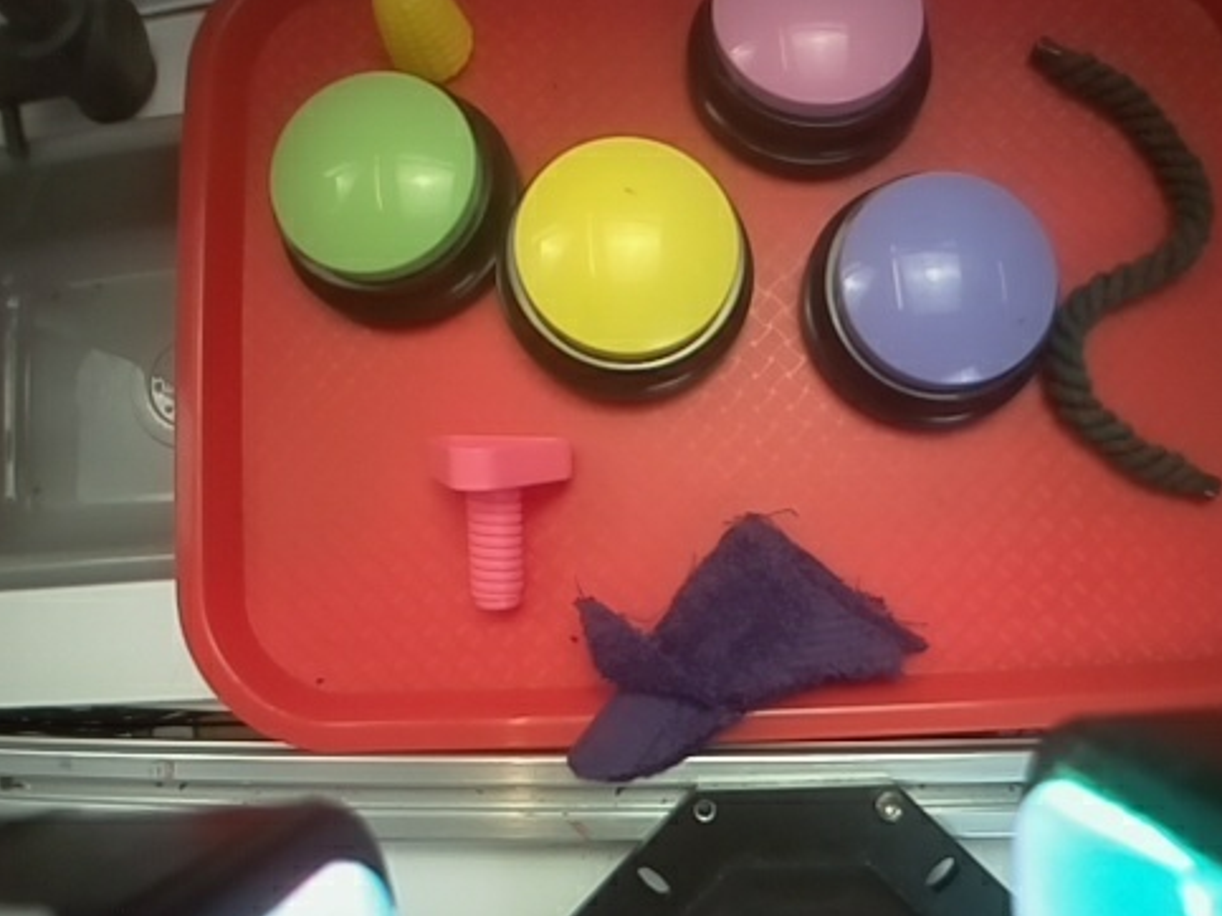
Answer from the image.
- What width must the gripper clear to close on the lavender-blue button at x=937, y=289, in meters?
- Best guess: 0.076 m.
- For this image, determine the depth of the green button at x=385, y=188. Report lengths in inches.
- Close to 10.6 in.
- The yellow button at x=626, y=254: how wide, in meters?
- The yellow button at x=626, y=254: about 0.076 m.
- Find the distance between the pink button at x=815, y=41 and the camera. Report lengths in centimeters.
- Depth: 27.4 cm.
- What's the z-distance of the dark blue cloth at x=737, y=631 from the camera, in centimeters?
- Looks like 27.2 cm.
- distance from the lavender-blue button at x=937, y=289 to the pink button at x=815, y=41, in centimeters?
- Roughly 9.6 cm in a straight line.
